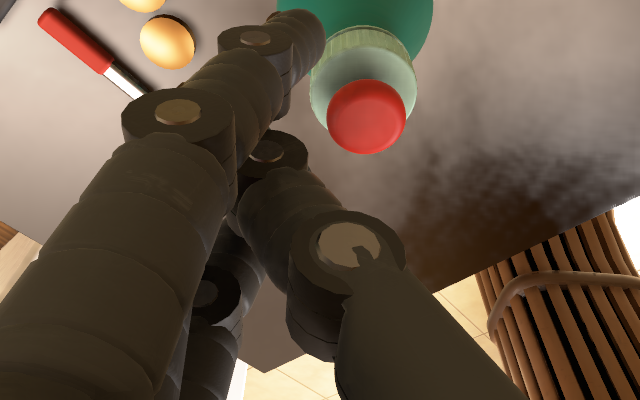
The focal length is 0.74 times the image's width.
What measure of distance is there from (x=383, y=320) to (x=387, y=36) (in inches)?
4.74

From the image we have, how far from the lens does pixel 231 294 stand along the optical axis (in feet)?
0.351

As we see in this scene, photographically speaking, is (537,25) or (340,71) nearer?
(340,71)

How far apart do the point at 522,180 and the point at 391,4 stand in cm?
30.5

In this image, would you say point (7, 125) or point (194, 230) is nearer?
point (194, 230)

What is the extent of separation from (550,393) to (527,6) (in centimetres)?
56.9

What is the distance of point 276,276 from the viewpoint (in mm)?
93

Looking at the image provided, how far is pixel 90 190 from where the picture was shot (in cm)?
6.3

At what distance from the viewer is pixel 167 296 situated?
0.055m

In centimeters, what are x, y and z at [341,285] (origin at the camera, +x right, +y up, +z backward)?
(0.4, -1.4, -8.0)

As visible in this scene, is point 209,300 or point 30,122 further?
point 30,122

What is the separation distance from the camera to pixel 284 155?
108 mm

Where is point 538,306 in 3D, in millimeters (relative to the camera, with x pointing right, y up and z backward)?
(353, -172, -775)

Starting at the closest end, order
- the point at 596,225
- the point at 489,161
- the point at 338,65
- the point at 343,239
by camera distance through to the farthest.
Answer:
1. the point at 343,239
2. the point at 338,65
3. the point at 489,161
4. the point at 596,225

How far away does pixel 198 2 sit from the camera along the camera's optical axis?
344 mm

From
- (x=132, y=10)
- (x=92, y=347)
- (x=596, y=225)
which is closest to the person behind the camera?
(x=92, y=347)

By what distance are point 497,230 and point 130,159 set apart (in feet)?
1.534

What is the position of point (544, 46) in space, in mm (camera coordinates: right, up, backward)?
(169, 115, -361)

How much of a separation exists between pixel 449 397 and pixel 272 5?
32.9 cm

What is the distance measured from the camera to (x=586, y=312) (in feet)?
2.477

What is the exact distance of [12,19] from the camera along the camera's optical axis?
1.161ft

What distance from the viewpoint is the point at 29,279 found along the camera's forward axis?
51 millimetres
